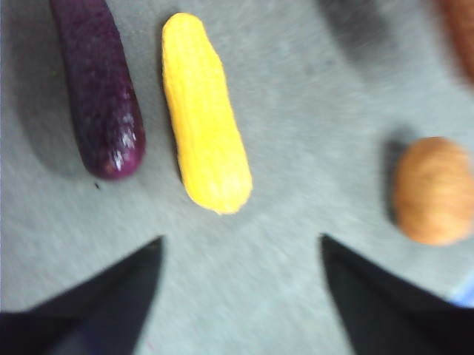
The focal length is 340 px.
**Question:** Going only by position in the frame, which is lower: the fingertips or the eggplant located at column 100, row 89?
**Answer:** The fingertips

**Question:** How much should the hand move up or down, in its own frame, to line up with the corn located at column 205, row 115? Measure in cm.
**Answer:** Up by 3.3 centimeters

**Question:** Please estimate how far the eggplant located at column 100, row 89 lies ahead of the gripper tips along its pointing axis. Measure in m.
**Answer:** 0.093 meters

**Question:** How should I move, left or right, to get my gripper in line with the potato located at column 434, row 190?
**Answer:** Right

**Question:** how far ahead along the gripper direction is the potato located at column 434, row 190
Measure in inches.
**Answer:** 5.4 inches

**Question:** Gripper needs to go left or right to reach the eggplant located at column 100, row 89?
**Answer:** Left

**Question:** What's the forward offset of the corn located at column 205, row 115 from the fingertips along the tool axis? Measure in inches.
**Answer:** 4.3 inches

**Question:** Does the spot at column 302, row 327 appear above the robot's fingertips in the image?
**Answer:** No

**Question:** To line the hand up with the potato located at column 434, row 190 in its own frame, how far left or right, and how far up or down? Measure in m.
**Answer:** Right by 0.154 meters, down by 0.033 meters

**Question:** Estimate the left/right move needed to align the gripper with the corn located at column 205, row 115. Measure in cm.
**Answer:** Left by 2.5 centimeters

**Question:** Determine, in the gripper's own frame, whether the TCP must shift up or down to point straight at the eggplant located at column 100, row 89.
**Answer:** Up

